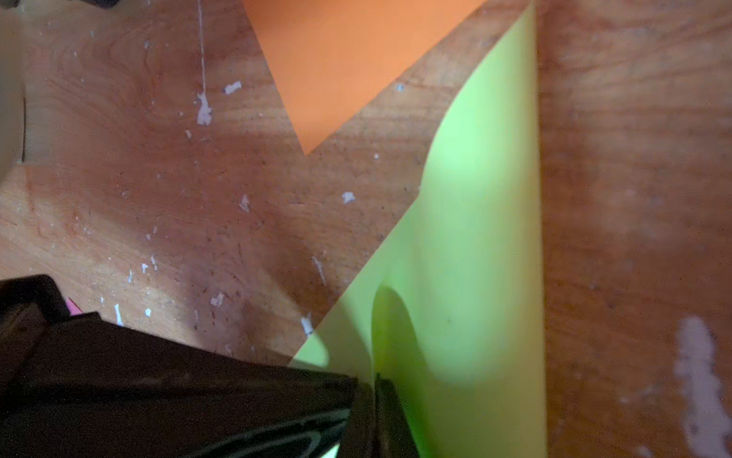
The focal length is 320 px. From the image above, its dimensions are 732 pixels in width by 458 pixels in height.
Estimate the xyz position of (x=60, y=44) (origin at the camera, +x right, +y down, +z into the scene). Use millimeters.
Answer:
(-212, -120, 223)

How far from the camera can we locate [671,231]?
0.205 ft

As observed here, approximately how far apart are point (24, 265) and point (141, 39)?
0.279 metres

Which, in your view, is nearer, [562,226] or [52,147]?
[562,226]

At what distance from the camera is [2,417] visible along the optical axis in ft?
0.219

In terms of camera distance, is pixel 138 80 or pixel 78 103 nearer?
pixel 138 80

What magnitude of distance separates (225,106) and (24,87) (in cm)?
27.1

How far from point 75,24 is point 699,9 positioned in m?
0.303

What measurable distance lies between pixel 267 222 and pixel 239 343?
5.3 cm

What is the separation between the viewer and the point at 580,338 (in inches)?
2.85

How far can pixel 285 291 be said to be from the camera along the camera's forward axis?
0.402 feet

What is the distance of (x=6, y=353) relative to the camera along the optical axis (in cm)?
7.4

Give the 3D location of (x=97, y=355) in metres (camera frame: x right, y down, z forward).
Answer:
(-0.065, 0.029, 0.080)

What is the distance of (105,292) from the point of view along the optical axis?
0.212m

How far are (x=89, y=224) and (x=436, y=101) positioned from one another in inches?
9.60

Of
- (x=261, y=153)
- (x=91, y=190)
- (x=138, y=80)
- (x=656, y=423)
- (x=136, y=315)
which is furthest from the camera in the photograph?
(x=91, y=190)

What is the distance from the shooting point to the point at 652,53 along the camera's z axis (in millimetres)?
61

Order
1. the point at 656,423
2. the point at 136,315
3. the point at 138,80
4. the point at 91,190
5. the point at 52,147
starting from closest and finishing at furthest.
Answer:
the point at 656,423, the point at 138,80, the point at 136,315, the point at 91,190, the point at 52,147

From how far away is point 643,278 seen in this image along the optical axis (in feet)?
0.214

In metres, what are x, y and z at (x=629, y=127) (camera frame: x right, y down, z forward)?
(0.055, -0.020, 0.064)

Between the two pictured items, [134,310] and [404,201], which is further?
[134,310]

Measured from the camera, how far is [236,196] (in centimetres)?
13.3

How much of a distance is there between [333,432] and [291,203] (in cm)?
7.0
